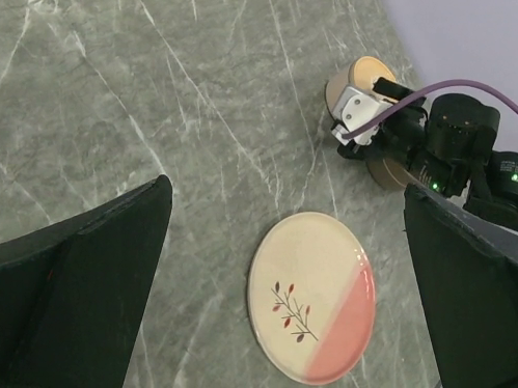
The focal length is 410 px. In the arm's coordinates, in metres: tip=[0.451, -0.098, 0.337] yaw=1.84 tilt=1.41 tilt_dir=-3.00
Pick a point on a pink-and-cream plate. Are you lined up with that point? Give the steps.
Pink-and-cream plate: pixel (311, 289)
Where the gripper would land, going straight down: (88, 285)
Error right in the image ~ 0.264 m
Error up in the image ~ 0.021 m
Image right, in the arm's axes = (cos(yaw), sin(yaw)) = (cos(1.84), sin(1.84)) = (-0.266, 0.964)
Image up, in the arm's axes = (-sin(yaw), cos(yaw)) = (-0.964, -0.266)
Move = error right * image right + error up * image up = 0.264 * (-0.266, 0.964) + 0.021 * (-0.964, -0.266) = (-0.090, 0.249) m
New position = tip + move = (0.451, -0.098) + (-0.090, 0.249) = (0.361, 0.151) m
Distance to move = sqrt((-0.090)**2 + 0.249**2) = 0.265 m
Lined up (within 0.02 m)? 0.265 >= 0.02, so no
